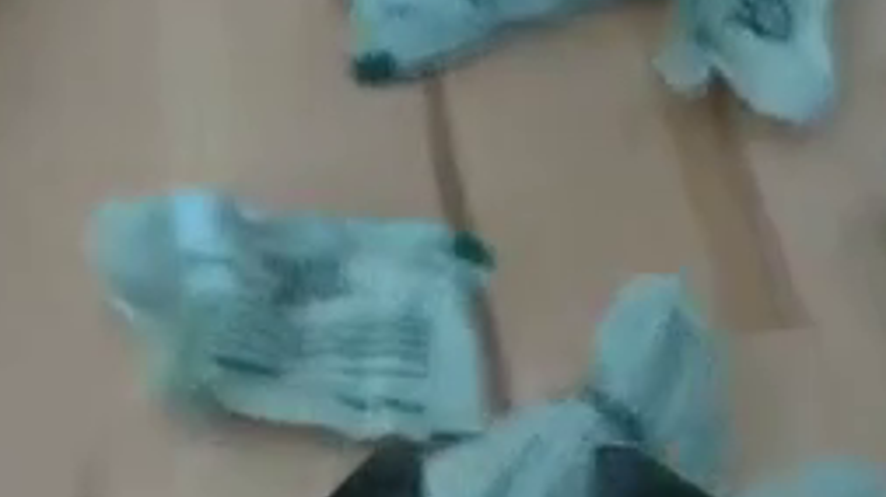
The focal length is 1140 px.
Query: I need the width of the pale green paper sachet at x=302, y=309. Give it in mm.
Result: About 29 millimeters.
Query: Measure the pale green paper sachet at x=302, y=309 for me, longest side. Give it in mm.
Result: About 50 millimeters.
